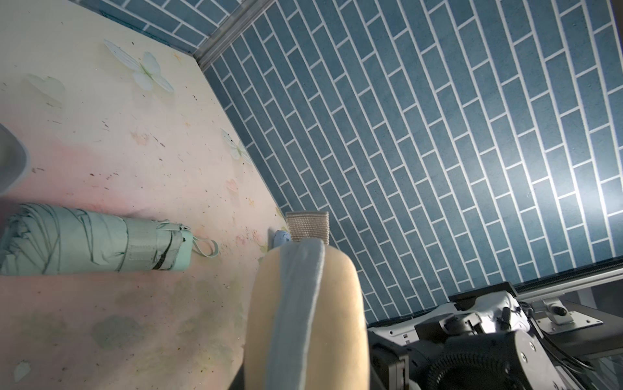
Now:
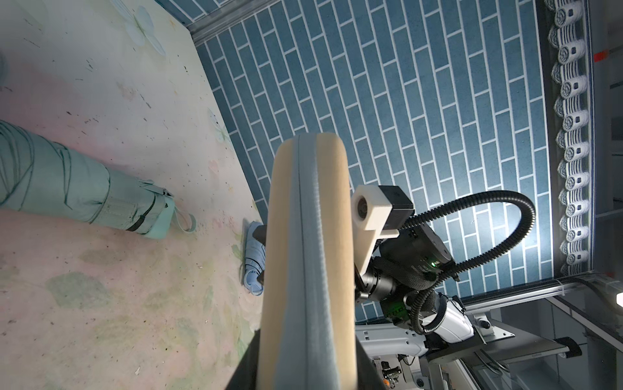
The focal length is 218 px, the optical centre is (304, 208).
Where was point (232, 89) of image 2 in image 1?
[242, 103]
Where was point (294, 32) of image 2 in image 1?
[293, 30]
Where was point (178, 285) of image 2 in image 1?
[208, 308]
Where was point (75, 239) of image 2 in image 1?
[109, 287]
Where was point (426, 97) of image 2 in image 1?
[450, 61]
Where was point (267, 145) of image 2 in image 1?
[283, 150]
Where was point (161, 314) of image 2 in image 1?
[194, 338]
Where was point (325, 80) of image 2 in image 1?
[332, 71]
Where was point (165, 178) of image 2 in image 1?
[185, 210]
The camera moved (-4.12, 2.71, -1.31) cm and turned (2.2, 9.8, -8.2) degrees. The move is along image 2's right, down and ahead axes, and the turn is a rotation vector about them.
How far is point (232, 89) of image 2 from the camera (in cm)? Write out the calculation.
In image 1: (242, 103)
Lens distortion: small, but non-square pixels can throw off triangulation
Depth ≈ 65.4 cm
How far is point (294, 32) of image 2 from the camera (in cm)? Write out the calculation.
In image 1: (293, 30)
Lens distortion: small, but non-square pixels can throw off triangulation
Depth ≈ 60.2 cm
